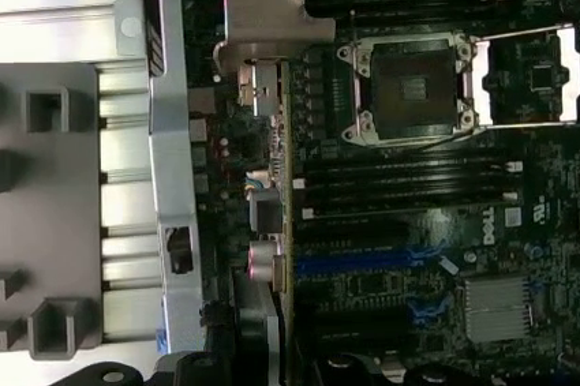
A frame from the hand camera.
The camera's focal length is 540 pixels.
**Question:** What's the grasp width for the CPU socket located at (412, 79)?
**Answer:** 8.0 centimeters.

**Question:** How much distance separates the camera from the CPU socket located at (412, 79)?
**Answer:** 36.7 centimeters.

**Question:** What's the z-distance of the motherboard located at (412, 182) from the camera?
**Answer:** 37.2 centimeters.

